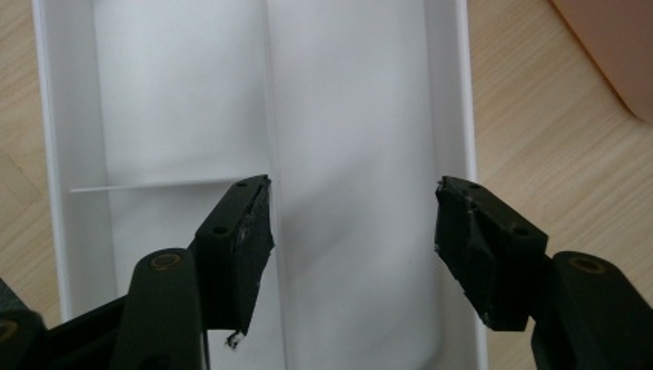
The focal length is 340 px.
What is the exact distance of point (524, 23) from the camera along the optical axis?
160 mm

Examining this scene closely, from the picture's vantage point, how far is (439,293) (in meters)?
0.16

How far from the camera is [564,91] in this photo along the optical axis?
0.533ft

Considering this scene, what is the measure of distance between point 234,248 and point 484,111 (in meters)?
0.14

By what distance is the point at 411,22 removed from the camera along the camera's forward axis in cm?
15.6

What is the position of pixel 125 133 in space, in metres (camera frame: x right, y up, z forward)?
(-0.090, 0.023, 0.148)

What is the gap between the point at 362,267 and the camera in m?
0.16

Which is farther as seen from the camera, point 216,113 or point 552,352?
point 216,113

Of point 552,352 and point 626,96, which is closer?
point 552,352

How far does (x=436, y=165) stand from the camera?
0.519 ft

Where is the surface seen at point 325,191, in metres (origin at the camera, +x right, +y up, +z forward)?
(0.000, -0.003, 0.155)

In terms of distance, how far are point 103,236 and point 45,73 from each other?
0.220ft

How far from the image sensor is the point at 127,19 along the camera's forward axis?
14.7 centimetres

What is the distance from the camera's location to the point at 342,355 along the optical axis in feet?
0.52

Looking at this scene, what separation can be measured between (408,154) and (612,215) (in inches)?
4.27

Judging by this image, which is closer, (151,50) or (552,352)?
(552,352)

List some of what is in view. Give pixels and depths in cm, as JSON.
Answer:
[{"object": "white tray", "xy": [347, 93], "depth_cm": 15.5}]

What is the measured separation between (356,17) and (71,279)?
0.16m
